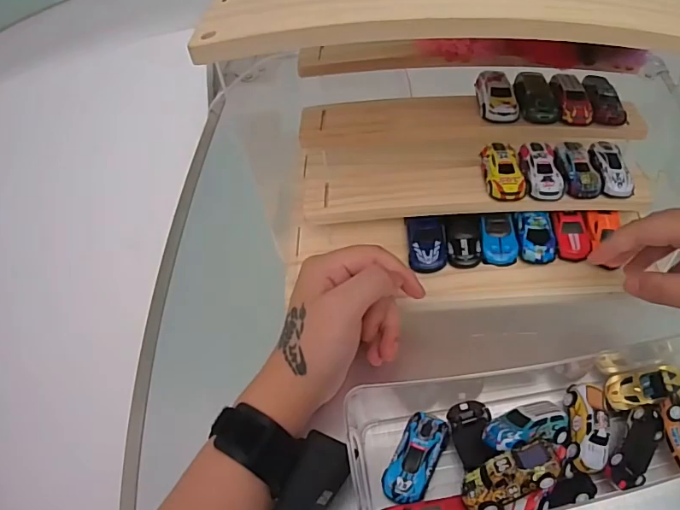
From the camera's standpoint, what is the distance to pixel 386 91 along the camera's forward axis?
57.6 cm

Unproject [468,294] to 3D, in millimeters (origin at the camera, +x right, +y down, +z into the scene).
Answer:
(104, 32, 418)

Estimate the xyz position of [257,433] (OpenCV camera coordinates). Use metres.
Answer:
(-0.055, 0.109, 0.316)

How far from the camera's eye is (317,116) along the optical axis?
0.438 m

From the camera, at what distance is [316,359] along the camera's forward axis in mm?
328

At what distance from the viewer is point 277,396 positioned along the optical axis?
1.083 ft

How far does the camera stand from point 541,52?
39.1cm

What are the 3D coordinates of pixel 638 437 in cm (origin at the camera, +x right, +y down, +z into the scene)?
(20.4, 12.3, 30.4)

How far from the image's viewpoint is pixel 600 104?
0.393 m

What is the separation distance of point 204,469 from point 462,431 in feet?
0.573

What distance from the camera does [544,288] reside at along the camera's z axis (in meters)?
0.413

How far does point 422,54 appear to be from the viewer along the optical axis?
41.2 cm

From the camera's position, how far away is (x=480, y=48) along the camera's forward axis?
0.388m
